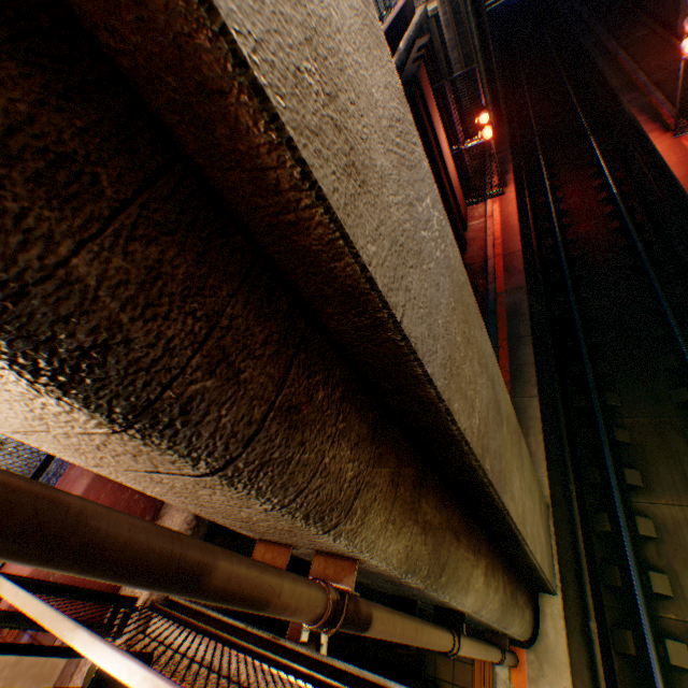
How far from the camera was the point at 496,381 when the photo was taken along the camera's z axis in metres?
3.69

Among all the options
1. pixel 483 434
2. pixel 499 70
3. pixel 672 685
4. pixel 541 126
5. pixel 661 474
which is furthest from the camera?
pixel 499 70

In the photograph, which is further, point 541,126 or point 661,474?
point 541,126

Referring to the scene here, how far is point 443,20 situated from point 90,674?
75.5 feet

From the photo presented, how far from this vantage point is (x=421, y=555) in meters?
2.48

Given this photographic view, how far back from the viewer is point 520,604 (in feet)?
17.2

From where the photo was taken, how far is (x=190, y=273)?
111 centimetres

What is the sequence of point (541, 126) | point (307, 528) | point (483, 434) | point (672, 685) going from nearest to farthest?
point (307, 528), point (483, 434), point (672, 685), point (541, 126)

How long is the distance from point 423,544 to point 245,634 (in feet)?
4.84

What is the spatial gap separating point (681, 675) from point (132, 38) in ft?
33.4

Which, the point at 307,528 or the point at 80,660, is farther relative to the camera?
the point at 80,660

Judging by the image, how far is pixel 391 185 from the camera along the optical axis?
5.63ft

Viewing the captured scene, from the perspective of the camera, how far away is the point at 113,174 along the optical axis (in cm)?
94

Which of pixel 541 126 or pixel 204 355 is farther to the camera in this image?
pixel 541 126

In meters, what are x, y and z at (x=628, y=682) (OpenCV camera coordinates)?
(4.97, 5.91, 6.02)

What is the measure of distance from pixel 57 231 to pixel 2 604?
10.2 feet

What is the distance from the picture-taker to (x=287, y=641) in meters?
2.29

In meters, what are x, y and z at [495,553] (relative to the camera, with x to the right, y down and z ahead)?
(1.85, 2.56, 4.21)

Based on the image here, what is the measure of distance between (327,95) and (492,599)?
16.6ft

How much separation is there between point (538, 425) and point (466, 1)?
18777 mm

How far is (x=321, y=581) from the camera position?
2.05 m

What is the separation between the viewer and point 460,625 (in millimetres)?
3688

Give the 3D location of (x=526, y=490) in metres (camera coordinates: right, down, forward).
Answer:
(2.42, 1.95, 4.58)
